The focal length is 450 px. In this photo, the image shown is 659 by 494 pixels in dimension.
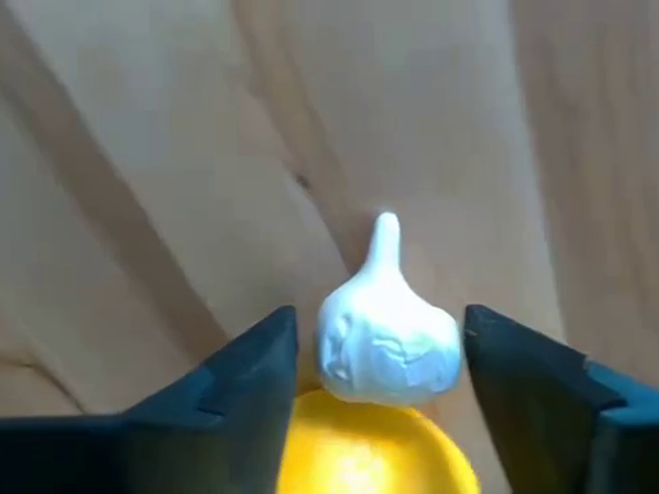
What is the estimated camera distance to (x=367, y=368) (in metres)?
0.088

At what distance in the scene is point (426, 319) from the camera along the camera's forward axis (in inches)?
3.55

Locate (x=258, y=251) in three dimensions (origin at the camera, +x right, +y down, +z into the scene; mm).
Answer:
(-17, 1, 109)

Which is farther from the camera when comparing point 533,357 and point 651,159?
point 651,159

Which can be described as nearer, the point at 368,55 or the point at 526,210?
the point at 368,55

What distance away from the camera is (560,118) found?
0.102m

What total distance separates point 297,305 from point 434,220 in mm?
41

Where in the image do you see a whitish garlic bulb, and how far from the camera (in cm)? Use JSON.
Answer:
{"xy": [387, 336], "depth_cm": 8.7}

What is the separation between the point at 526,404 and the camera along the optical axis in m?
0.076

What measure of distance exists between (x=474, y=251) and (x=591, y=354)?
0.061 m

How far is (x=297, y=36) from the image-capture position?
0.290 feet

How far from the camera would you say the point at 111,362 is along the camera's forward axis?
11.9cm

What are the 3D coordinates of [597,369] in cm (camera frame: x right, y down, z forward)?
(4.4, 2.0, 7.1)

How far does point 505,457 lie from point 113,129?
0.333ft

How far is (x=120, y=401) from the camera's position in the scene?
126 mm

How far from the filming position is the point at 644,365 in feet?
0.474

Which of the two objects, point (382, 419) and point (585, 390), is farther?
point (382, 419)

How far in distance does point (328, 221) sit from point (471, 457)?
4.14 inches
